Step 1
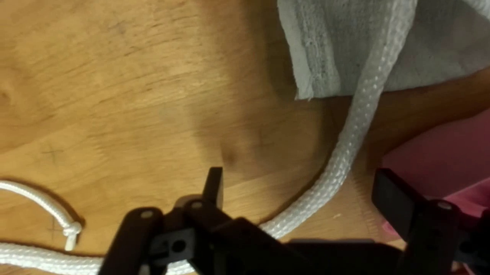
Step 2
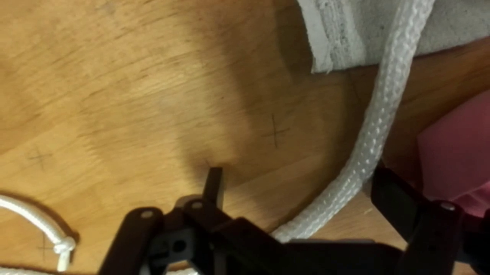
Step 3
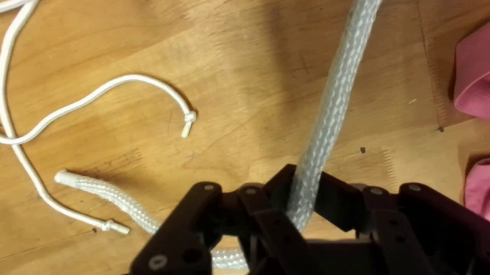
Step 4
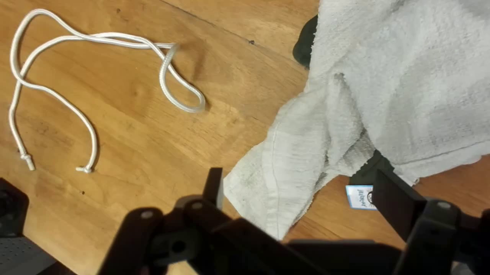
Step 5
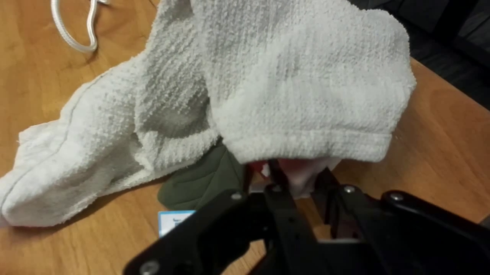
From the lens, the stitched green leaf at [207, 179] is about 19.9 centimeters away.
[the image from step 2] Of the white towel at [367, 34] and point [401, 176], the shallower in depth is the white towel at [367, 34].
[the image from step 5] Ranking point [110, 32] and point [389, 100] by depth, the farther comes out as point [110, 32].
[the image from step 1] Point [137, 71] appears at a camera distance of 16.7 centimeters.
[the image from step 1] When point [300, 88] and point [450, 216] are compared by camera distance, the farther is point [300, 88].
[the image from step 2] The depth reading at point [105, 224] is 17.8 centimeters.
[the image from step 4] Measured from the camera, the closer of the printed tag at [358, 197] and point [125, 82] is the printed tag at [358, 197].
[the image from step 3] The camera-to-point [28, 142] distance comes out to 28.3 centimeters.
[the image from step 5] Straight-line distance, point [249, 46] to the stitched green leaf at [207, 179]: 9.9 centimeters.
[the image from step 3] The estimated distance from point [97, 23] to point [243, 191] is 20.3 centimeters.
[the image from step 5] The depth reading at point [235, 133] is 13.8 centimeters.
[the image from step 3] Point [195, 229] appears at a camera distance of 9.9 centimeters.
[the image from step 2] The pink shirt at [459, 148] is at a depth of 12.7 centimeters.
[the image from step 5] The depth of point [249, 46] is 14.2 centimeters.
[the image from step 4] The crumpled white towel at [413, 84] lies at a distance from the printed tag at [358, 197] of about 13.7 centimeters.
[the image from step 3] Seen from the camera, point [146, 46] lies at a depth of 23.5 centimeters.
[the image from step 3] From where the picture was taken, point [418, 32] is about 21.2 centimeters away.
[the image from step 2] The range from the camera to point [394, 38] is 12.5 centimeters.
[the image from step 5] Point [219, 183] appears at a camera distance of 19.5 centimeters.
